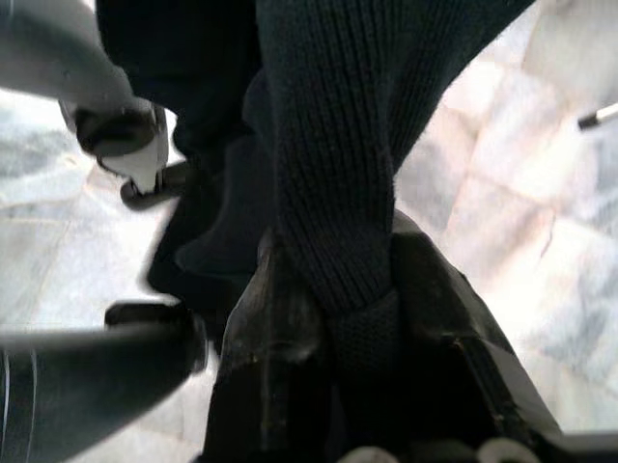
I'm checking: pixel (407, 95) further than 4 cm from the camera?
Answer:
Yes
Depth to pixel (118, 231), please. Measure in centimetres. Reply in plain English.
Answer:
Relative to the camera, pixel (118, 231) sits at a depth of 77.2 cm.
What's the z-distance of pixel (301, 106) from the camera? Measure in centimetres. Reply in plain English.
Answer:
From the lens, pixel (301, 106) is about 5.8 cm away.
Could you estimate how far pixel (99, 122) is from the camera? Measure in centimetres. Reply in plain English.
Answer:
As far as I can tell, pixel (99, 122) is 38.2 cm from the camera.
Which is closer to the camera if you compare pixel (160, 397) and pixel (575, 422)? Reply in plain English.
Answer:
Of pixel (160, 397) and pixel (575, 422), the shallower in depth is pixel (160, 397).
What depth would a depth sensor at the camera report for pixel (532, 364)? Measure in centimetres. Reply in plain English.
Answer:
Looking through the camera, pixel (532, 364) is about 75.6 cm away.
